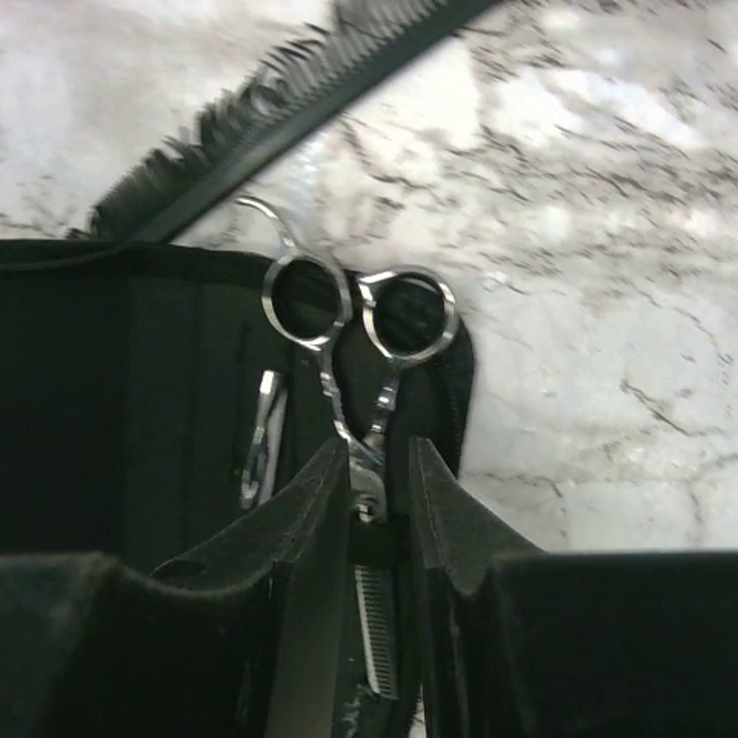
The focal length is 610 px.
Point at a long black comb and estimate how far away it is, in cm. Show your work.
Location: (311, 77)
Opposite edges: (252, 75), (299, 140)
Span in the image = sqrt((299 - 252)^2 + (140 - 75)^2) = 80 px
True span ≈ 2.2 cm
Depth = focal length * true span / span in the image = 610 * 2.2 / 80 = 16.8 cm
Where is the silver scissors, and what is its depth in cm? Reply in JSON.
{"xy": [375, 595], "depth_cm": 19.4}
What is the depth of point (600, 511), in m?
0.190
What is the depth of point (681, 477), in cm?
18.5
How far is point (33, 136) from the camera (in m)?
0.181
